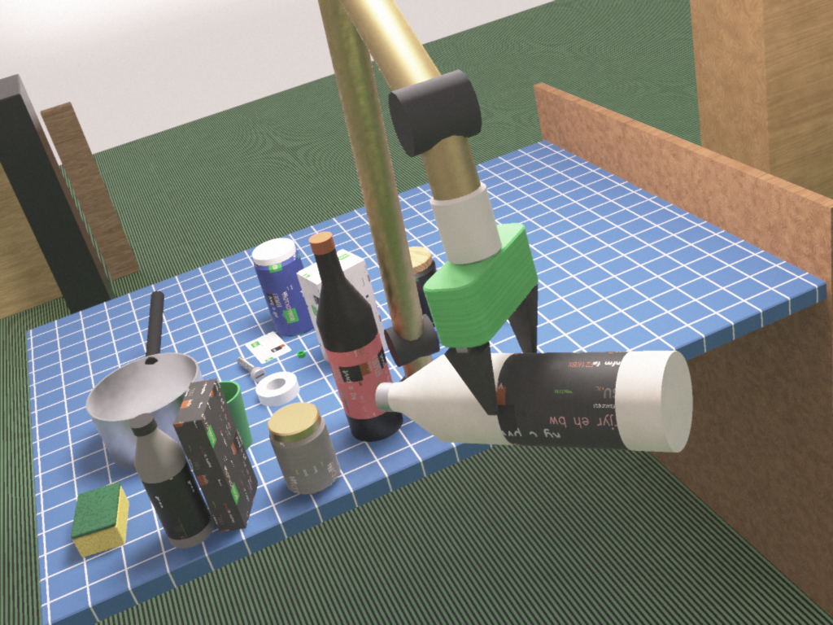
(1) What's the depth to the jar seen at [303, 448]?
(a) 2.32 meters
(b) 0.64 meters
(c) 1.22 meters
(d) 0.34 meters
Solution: (c)
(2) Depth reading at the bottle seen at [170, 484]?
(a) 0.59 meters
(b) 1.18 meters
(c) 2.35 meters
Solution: (b)
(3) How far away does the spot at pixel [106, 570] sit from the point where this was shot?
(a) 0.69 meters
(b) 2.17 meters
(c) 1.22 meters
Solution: (c)
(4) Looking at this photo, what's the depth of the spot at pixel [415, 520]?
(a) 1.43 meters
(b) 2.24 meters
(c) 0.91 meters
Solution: (b)
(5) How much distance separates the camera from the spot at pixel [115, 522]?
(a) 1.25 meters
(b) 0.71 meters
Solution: (a)
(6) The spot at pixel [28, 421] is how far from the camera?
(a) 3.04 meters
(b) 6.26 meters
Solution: (a)
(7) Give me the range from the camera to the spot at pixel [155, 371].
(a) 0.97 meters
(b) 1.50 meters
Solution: (b)
